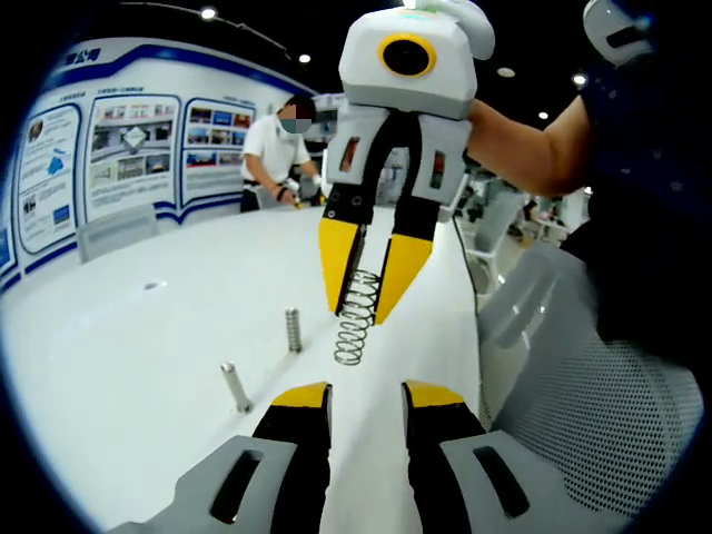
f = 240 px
Question: How far from the camera would you say the pin at [235, 385] is?
a. 698 mm
b. 328 mm
c. 154 mm
d. 72 mm
Answer: c.

Question: how far between the pin at [235, 385] and pixel [541, 186]
a. 717 mm
b. 2224 mm
c. 407 mm
d. 1262 mm
Answer: c.

Question: In the actual world, pixel [230, 196] is how far from pixel [446, 200]?
a. 2596 mm
b. 3804 mm
Answer: a.

Question: How far off is pixel [186, 164] from pixel [451, 117]?
a. 2371 mm
b. 1389 mm
Answer: a.

Question: What depth does the camera see pixel [451, 117] at?
a. 111 mm
b. 29 mm
c. 57 mm
d. 15 mm
Answer: a.

Question: How distant is pixel [329, 274] from pixel [451, 100]?
a. 173 mm
b. 256 mm
c. 78 mm
d. 116 mm
Answer: d.

Question: What distance is pixel [329, 274] from the camera at?
a. 77 mm
b. 115 mm
Answer: b.

